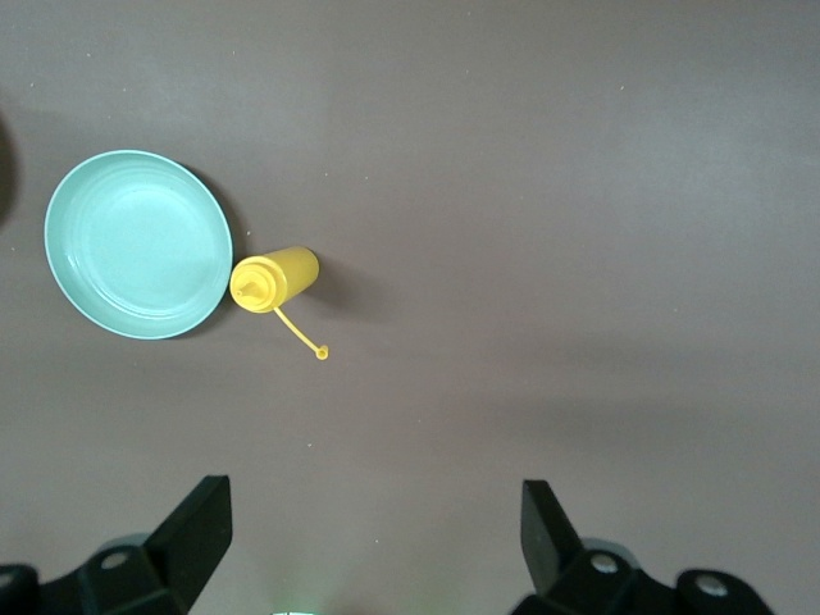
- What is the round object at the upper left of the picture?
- It's a turquoise plate.
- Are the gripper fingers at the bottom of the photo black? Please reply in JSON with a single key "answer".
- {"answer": "yes"}
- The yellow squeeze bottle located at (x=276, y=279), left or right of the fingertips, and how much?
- left: 98 mm
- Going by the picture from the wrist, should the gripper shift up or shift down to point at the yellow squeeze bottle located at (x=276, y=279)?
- up
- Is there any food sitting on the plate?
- No, it's empty.
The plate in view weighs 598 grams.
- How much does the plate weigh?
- 598 grams
